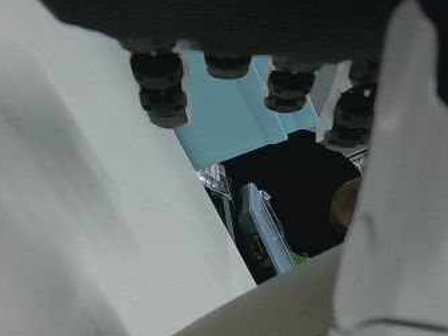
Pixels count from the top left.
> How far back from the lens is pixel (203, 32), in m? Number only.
0.09
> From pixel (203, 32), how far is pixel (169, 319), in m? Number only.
0.24
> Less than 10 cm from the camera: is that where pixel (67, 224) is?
no
